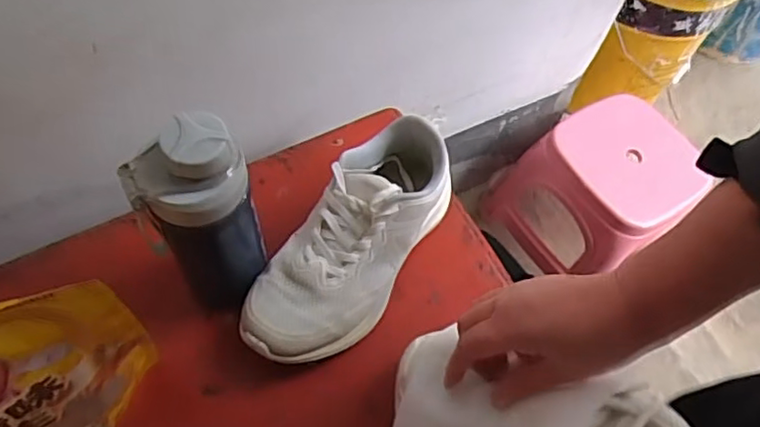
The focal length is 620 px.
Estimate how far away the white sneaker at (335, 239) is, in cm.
52.8
